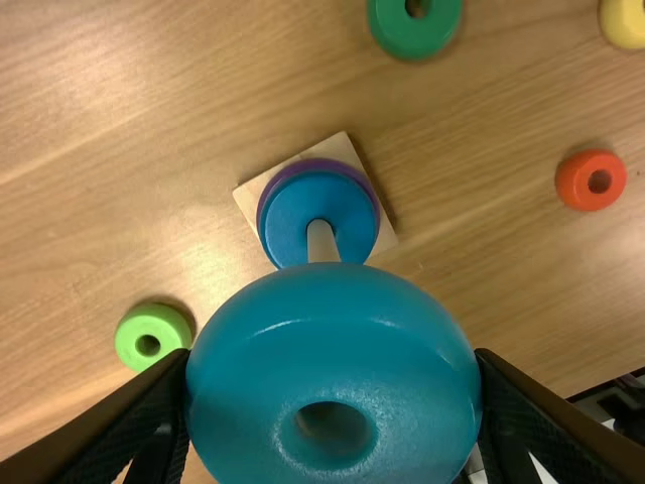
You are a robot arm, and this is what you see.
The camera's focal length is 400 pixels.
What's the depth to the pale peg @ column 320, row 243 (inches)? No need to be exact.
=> Close to 7 in.
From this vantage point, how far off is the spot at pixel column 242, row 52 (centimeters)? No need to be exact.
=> Roughly 25 cm.
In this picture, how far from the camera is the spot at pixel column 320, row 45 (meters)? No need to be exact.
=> It's roughly 0.25 m from the lens.
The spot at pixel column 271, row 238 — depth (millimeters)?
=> 226 mm from the camera.
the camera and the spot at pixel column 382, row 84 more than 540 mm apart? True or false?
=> false
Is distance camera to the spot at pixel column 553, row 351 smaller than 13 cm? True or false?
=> false
